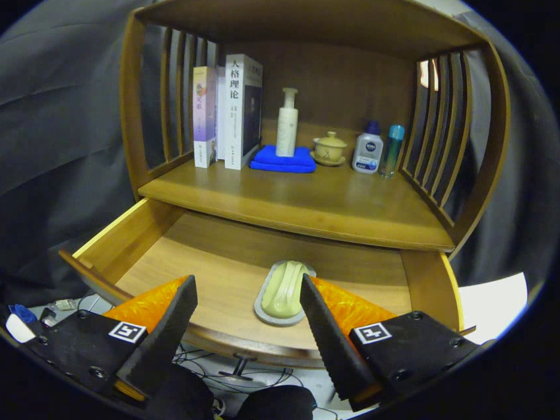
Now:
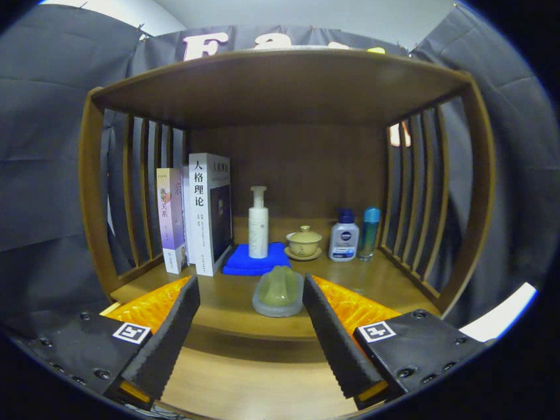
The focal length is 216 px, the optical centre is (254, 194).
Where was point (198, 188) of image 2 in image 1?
[233, 83]
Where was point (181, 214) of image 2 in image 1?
[214, 109]
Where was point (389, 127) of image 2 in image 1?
[419, 62]
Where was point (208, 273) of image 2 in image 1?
[236, 166]
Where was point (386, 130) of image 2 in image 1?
[416, 64]
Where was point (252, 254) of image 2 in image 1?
[279, 153]
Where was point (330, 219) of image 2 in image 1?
[356, 131]
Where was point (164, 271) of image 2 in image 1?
[192, 166]
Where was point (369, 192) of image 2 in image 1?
[395, 114]
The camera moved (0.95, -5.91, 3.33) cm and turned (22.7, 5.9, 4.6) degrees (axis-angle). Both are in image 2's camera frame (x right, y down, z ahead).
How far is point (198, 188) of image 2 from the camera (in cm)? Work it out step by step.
In image 1: (233, 83)
Lens distortion: too large to triangulate
Estimated depth ≈ 37.1 cm
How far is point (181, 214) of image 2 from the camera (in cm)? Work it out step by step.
In image 1: (214, 109)
Lens distortion: too large to triangulate
Estimated depth ≈ 40.4 cm
